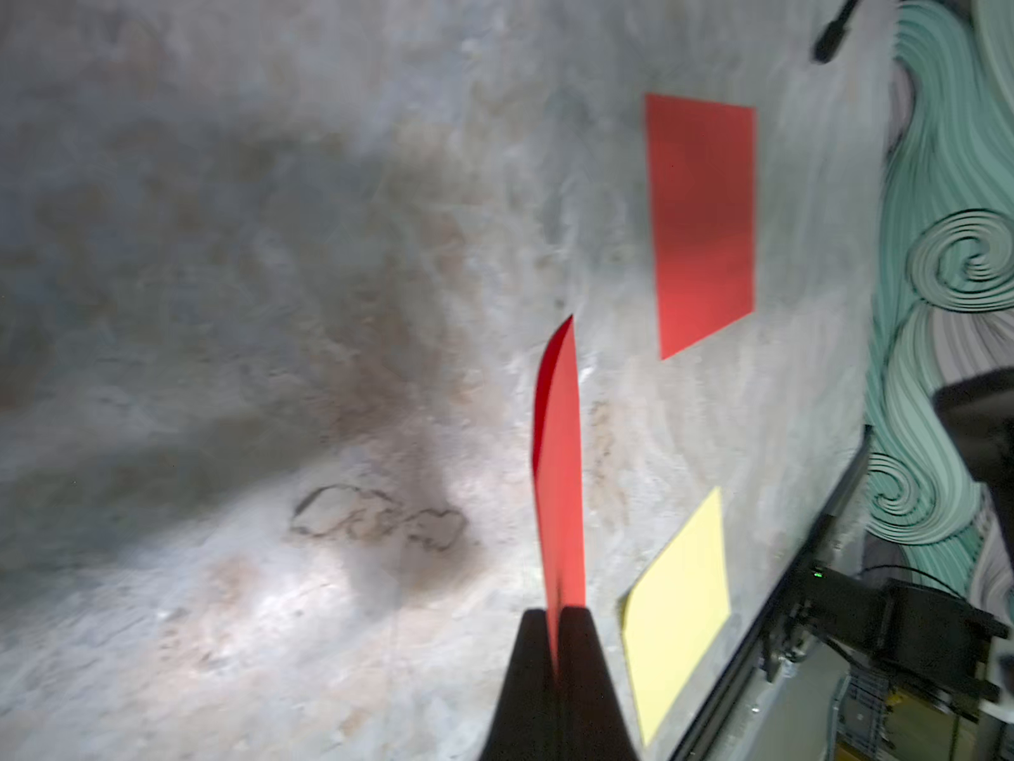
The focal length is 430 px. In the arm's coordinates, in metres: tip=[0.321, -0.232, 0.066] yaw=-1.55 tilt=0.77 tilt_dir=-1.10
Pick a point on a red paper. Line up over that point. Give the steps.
Red paper: at (700, 136)
Where the gripper would land: (423, 519)
Error right in the image ≈ 0.166 m
Error up in the image ≈ 0.155 m
Image right, in the arm's axes = (cos(yaw), sin(yaw)) = (cos(-1.55), sin(-1.55)) = (0.021, -1.000)
Image up, in the arm's axes = (-sin(yaw), cos(yaw)) = (1.000, 0.021)
Move = error right * image right + error up * image up = 0.166 * (0.021, -1.000) + 0.155 * (1.000, 0.021) = (0.158, -0.163) m
New position = tip + move = (0.321, -0.232) + (0.158, -0.163) = (0.479, -0.395) m
Distance to move = sqrt(0.158^2 + (-0.163)^2) = 0.227 m
Lined up before moving (within 0.02 m)? 0.227 >= 0.02, so no
